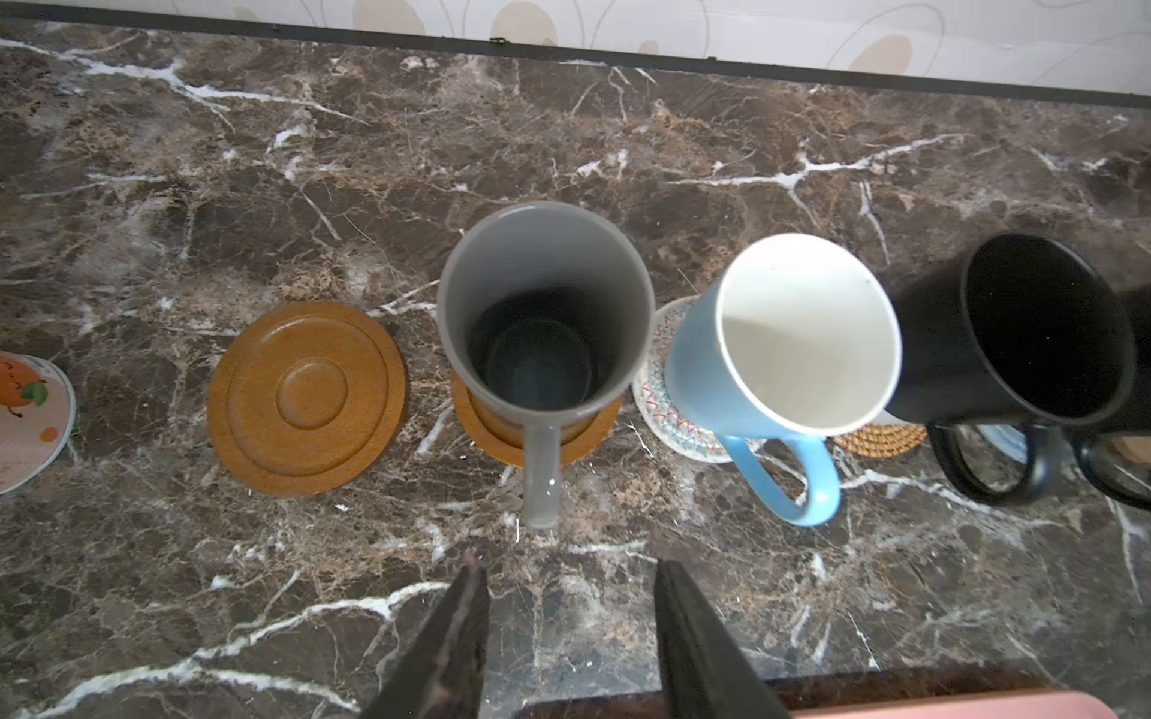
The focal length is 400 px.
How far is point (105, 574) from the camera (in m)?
0.218
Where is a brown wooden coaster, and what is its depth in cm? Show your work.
Position in the image: (309, 380)
Edge pixels: (208, 399), (404, 399)
Size in the image = 404 - 208 = 196 px
Physical size: about 11.0 cm
Depth = focal length * physical size / size in the image = 400 * 11.0 / 196 = 22.4 cm
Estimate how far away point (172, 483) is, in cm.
23.1
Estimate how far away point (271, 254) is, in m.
0.268
